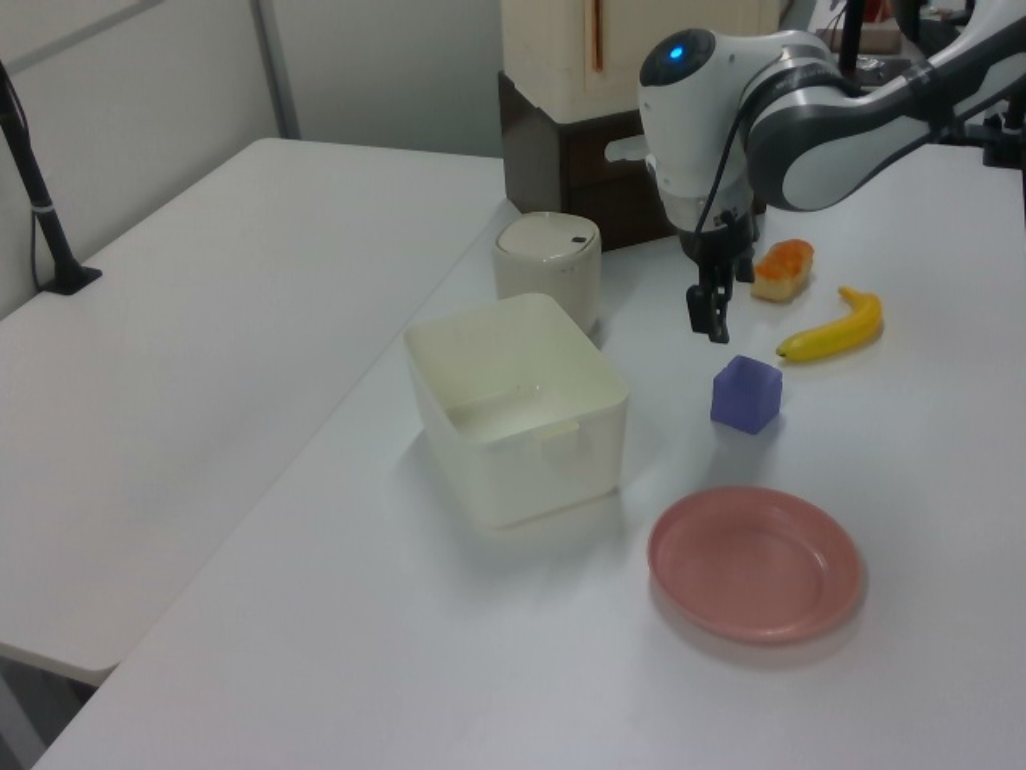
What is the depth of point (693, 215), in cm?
94.8
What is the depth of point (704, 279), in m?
1.019
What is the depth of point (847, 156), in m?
0.795
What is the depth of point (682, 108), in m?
0.851
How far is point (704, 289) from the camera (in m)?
1.008
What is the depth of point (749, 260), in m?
1.100
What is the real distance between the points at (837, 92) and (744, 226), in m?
0.189
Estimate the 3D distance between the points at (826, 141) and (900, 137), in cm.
6.3
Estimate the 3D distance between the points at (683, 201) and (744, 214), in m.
0.077
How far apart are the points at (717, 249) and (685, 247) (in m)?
0.038
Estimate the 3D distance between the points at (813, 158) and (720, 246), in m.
0.199
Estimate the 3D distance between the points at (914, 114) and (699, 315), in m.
0.309
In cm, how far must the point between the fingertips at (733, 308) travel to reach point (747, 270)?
4.7
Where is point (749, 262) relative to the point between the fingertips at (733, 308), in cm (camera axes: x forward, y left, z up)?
-1.0, -1.6, 5.2
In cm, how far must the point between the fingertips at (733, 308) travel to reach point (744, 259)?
5.7
